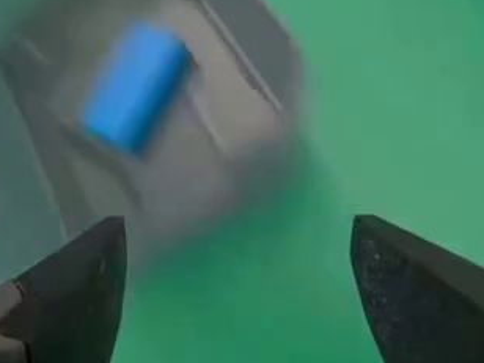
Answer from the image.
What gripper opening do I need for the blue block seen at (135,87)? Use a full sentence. To grasp the blue block seen at (135,87), the gripper must open about 3.6 cm.
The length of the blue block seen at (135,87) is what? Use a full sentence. The maximum extent of the blue block seen at (135,87) is roughly 6.1 cm.
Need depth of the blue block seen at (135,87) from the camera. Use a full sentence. The blue block seen at (135,87) appears at a camera distance of 24.3 cm.
